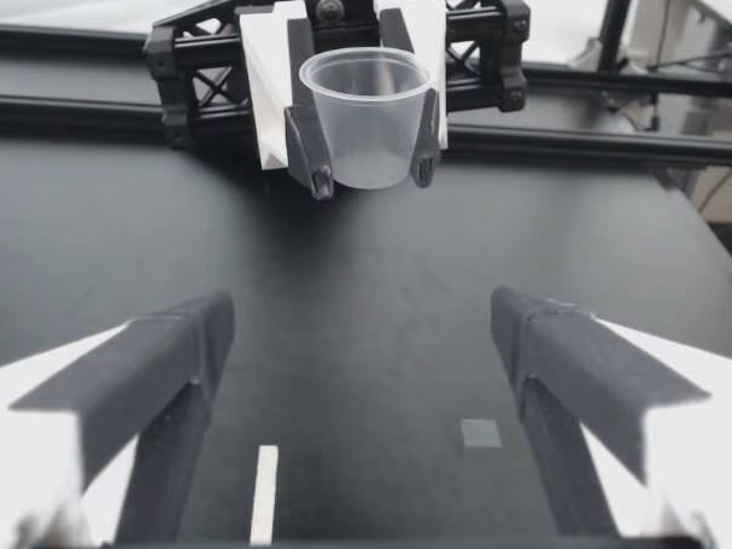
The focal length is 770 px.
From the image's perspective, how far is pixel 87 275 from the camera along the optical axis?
1.529 ft

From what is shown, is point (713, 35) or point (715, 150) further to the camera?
point (713, 35)

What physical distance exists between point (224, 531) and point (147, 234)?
238 millimetres

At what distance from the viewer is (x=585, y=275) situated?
1.653 feet

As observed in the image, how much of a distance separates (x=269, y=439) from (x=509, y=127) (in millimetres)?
378

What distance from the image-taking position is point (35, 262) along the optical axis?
1.551 ft

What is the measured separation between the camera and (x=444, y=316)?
0.458m

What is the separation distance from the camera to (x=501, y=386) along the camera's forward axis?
1.354ft

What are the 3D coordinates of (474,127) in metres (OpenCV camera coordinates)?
(0.091, -0.123, 0.642)

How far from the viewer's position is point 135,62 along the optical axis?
0.739 meters

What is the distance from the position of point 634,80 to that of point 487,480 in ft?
1.807

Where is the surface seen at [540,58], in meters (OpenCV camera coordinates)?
(0.189, -0.234, 0.828)

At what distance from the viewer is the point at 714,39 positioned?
118.7 cm

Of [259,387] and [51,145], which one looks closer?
[259,387]

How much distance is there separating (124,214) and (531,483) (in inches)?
12.71

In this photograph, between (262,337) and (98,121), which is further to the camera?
(98,121)

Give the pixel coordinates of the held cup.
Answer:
[367, 117]

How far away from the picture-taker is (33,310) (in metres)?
0.436
